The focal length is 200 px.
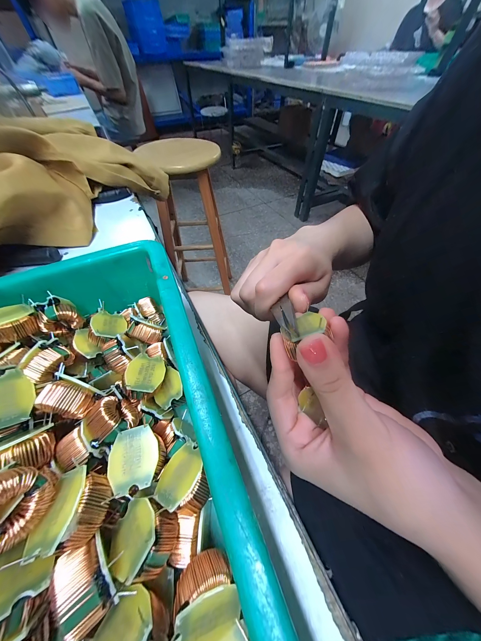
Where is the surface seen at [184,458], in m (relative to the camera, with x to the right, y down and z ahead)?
(-0.033, 0.082, 0.121)

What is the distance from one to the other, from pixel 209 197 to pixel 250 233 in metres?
0.88

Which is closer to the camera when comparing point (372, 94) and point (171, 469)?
point (171, 469)

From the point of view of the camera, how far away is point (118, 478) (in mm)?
107

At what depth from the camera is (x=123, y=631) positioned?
0.08 metres

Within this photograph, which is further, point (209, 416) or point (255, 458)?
point (255, 458)

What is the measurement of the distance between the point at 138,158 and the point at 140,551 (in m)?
0.62

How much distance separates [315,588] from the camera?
115 millimetres

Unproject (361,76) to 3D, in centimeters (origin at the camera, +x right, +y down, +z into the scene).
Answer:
(64.6, -130.2, 109.0)

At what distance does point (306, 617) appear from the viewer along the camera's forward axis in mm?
110

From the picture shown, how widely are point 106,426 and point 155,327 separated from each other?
0.08 m

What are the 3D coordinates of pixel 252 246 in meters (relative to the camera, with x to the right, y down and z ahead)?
(0.093, -0.554, 1.528)

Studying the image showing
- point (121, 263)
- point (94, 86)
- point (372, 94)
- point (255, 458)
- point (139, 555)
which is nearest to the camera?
point (139, 555)

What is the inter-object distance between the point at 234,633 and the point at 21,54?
2.96 meters

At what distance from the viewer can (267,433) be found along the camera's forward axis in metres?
0.80

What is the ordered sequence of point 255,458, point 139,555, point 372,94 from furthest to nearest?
point 372,94, point 255,458, point 139,555

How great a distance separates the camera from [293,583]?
11.7 centimetres

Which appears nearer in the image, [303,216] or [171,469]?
[171,469]

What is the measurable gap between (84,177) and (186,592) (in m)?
0.52

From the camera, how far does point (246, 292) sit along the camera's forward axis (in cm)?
16.2

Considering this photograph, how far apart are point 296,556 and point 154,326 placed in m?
0.18

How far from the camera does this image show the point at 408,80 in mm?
1039

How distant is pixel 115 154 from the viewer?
0.40 metres
